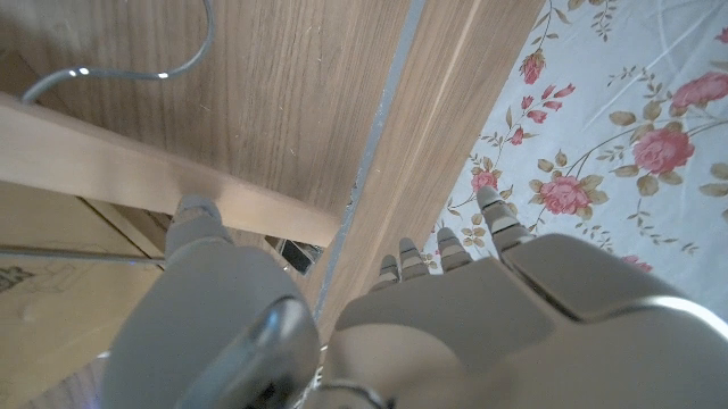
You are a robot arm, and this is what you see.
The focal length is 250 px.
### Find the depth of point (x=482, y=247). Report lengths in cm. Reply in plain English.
From the viewpoint of this photo, point (x=482, y=247) is 48.9 cm away.

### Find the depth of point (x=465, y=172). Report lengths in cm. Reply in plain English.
From the viewpoint of this photo, point (x=465, y=172) is 50.1 cm away.

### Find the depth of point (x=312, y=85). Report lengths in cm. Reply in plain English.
From the viewpoint of this photo, point (x=312, y=85) is 23.4 cm away.

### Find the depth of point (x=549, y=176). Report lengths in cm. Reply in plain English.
From the viewpoint of this photo, point (x=549, y=176) is 40.1 cm away.

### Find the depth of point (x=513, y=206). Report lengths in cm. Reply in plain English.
From the viewpoint of this photo, point (x=513, y=206) is 44.4 cm away.

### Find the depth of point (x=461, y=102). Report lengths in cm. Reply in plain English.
From the viewpoint of this photo, point (x=461, y=102) is 39.0 cm away.

